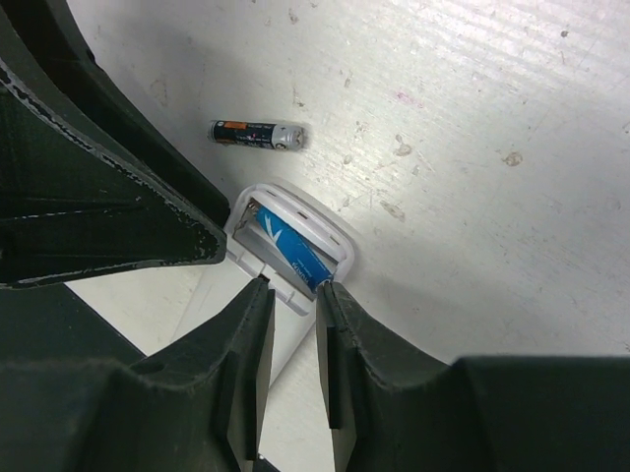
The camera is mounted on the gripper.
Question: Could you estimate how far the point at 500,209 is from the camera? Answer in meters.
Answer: 0.149 m

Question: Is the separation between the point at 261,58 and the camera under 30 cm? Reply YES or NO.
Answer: YES

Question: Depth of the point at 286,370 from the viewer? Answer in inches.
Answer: 8.2 in

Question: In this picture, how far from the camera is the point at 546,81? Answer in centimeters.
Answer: 13.4 cm

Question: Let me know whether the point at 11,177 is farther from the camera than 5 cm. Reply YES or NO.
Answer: YES

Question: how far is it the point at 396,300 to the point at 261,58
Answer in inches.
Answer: 4.4 in

